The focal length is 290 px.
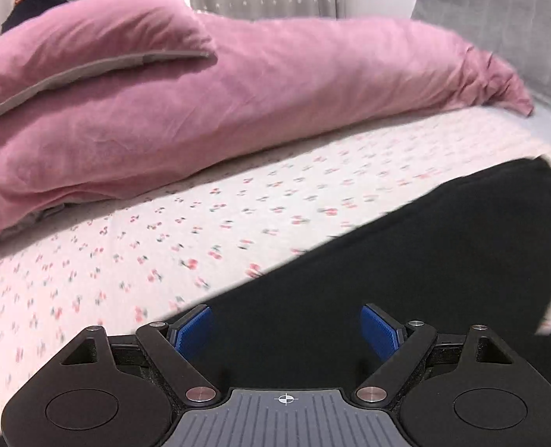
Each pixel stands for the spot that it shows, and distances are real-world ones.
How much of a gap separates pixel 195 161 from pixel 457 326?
352 millimetres

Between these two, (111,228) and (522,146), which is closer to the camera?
(111,228)

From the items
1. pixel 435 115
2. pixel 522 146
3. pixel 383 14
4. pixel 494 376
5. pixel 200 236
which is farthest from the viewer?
pixel 383 14

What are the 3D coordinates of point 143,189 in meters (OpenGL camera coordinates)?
(-0.181, 0.048, -0.368)

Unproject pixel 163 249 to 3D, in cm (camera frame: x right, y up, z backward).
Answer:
(-11.5, -2.6, -28.3)

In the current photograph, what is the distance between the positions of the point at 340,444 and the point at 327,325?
162mm

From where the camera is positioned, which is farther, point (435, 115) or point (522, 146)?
point (435, 115)

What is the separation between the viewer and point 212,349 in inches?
7.60

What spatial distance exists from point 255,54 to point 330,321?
1.228ft

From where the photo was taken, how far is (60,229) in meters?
0.327

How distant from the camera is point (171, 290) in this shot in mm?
243

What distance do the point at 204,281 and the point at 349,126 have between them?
391mm

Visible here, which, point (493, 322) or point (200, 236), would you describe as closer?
point (493, 322)

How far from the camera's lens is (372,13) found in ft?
5.595

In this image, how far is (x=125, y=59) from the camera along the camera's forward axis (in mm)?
309

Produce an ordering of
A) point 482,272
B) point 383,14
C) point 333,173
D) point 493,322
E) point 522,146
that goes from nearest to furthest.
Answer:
1. point 493,322
2. point 482,272
3. point 333,173
4. point 522,146
5. point 383,14

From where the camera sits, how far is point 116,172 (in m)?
0.334

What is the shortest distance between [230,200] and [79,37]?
30.9cm

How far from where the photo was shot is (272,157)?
1.374ft

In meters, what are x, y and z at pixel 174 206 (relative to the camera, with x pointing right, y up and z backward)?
(-0.123, 0.022, -0.341)

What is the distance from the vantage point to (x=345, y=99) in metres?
0.432

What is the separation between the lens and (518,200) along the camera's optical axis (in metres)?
0.262

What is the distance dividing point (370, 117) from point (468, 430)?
0.538 m
